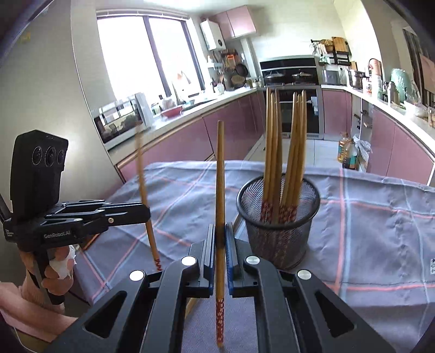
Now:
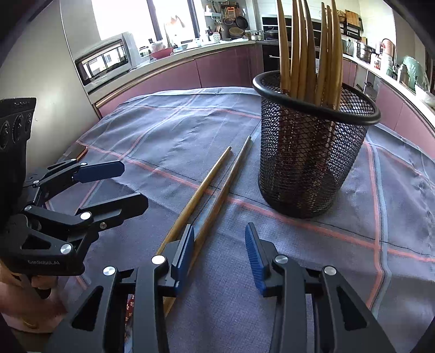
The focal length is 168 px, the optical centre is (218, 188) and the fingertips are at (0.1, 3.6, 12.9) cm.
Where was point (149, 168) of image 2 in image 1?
[175, 239]
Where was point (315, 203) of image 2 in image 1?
[283, 263]
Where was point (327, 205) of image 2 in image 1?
[294, 263]
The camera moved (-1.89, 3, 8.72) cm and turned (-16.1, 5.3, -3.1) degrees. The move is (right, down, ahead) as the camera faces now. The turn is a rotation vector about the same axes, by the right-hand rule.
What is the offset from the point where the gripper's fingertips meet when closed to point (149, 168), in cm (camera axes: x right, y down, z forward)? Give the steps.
In image 1: (175, 239)
Lens distortion: too large to triangulate
Depth by eye ≈ 19.6 cm
Right of the camera ≈ -8.7 cm
Down from the camera ≈ -2.4 cm
Offset = (right, down, depth) - fingertips = (-8.7, -2.4, 19.6) - (0.1, 3.6, 12.9) = (-8.8, -6.0, 6.7) cm
Between the fingers? no
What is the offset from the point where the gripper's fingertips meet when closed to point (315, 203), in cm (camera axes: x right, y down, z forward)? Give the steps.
In image 1: (283, 263)
Lens distortion: large, but it mostly cancels out here
Corrected for the turn = (283, 263) rotated by (16.1, -5.3, 3.1) degrees = (259, 213)
Disparity in x = 259 - 315 = -56 px
Pixels from centre = 259 - 218 = 41 px
Depth = (focal length * move right - pixels from centre * move ahead) / disparity = (168 * (-1.89) - 41 * 8.72) / (-56) = (-317.52 - 357.52) / (-56) = -675.04 / (-56) = 12.1 cm
Right of the camera ≈ 7.9 cm
Down from the camera ≈ 1.3 cm
Offset = (right, down, depth) - fingertips = (7.9, 1.3, 12.1) - (0.1, 3.6, 12.9) = (7.8, -2.3, -0.8) cm
Between the fingers? no
